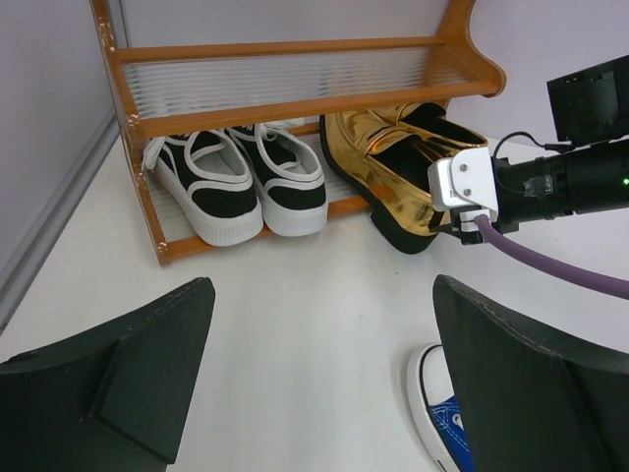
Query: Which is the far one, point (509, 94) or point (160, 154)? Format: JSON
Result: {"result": "point (509, 94)"}
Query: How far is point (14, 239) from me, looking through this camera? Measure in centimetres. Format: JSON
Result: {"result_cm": 44.1}
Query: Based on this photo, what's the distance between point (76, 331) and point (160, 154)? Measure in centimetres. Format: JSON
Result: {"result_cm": 21.1}
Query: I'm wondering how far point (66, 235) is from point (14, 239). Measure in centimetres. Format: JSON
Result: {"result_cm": 6.1}
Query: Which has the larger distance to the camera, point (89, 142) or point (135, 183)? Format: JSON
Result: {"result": "point (89, 142)"}
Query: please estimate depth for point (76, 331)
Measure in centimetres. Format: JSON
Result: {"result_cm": 37.4}
